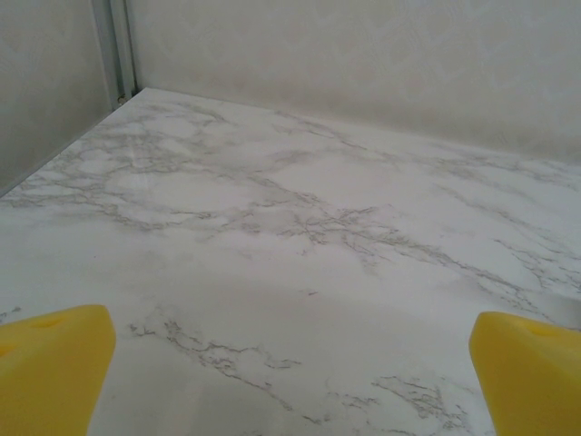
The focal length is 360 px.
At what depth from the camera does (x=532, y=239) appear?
314 millimetres

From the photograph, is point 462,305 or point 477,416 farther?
point 462,305

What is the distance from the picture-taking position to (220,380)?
18.5 cm

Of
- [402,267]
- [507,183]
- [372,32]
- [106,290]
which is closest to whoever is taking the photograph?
[106,290]

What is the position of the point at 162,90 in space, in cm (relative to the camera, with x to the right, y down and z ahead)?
(-17.9, -17.8, 50.0)

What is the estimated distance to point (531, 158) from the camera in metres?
0.441

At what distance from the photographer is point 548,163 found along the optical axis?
439 millimetres

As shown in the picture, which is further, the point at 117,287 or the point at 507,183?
the point at 507,183

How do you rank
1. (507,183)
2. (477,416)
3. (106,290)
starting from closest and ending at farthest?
(477,416), (106,290), (507,183)

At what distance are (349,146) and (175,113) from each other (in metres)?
0.204

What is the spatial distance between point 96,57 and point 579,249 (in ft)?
1.814

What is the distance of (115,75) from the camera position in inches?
18.02

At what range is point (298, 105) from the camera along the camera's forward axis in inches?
19.06

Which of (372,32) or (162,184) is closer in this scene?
(162,184)

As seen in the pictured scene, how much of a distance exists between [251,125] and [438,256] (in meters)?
0.251

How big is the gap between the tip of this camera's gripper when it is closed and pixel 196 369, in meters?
0.117

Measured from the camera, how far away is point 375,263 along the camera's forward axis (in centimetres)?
26.6

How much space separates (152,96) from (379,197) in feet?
1.003

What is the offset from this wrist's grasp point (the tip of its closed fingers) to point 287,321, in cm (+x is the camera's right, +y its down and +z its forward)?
(-0.2, 3.4, 12.3)

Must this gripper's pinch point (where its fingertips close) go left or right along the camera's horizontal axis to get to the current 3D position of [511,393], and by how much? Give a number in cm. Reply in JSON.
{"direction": "right", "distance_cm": 4.9}

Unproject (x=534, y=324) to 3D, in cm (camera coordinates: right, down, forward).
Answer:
(5.7, 2.5, 8.2)

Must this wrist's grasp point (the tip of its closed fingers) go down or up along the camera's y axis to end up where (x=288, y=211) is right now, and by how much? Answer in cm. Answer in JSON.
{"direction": "up", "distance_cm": 3.4}

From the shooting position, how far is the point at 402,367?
0.203 meters

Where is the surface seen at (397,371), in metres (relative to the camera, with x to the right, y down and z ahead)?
(0.061, 0.088, 0.201)

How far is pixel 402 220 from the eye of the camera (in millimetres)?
311

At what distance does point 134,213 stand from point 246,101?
27.5 cm

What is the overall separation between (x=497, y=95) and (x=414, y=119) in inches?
3.93
